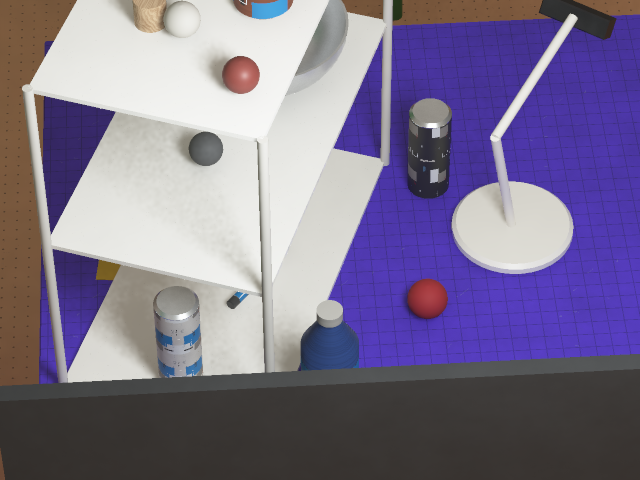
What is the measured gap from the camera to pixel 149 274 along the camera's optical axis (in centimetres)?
317.8

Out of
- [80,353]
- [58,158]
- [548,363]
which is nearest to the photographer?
[548,363]

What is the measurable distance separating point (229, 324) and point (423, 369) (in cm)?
56.1

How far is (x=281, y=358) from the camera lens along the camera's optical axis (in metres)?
3.084

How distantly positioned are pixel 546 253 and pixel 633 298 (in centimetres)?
12.1

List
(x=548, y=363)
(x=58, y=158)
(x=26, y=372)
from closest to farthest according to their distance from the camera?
1. (x=548, y=363)
2. (x=58, y=158)
3. (x=26, y=372)

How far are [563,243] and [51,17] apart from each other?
5.163ft

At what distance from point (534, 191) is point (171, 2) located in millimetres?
658

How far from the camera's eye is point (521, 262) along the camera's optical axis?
124.94 inches

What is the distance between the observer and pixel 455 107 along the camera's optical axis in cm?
338.7

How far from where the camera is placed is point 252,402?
2604 mm

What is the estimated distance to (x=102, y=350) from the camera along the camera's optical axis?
309.5 centimetres

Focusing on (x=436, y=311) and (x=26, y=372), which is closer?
(x=436, y=311)

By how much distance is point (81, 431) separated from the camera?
2621 millimetres

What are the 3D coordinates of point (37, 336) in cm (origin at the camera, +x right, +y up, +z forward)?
(-43.9, -15.0, 400.4)

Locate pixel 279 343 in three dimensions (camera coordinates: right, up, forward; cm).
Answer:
(-4.9, -12.5, 310.1)

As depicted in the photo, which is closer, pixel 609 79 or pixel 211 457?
pixel 211 457

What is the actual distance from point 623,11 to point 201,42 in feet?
6.177

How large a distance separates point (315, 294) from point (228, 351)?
0.139 metres

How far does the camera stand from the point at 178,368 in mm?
3017

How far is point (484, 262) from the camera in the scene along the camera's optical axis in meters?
3.179

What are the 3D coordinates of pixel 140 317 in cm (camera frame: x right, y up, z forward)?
(-21.8, -9.4, 313.0)

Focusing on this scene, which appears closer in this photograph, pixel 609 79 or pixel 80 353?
pixel 80 353
